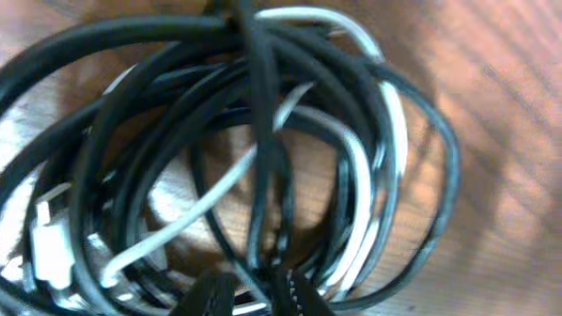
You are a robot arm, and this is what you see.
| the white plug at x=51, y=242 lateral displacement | 5.4 cm left |
